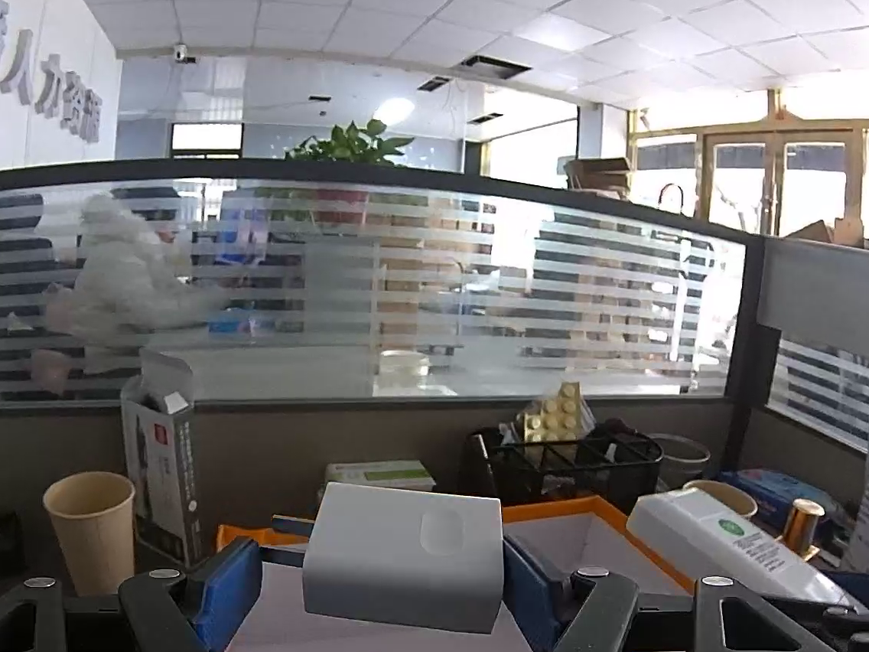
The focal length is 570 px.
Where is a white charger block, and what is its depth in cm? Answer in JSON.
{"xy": [400, 557], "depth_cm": 13.5}
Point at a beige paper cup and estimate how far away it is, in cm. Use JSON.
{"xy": [94, 550], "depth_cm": 38.4}
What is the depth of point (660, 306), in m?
0.596
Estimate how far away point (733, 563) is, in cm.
17.5
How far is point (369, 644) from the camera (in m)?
0.398
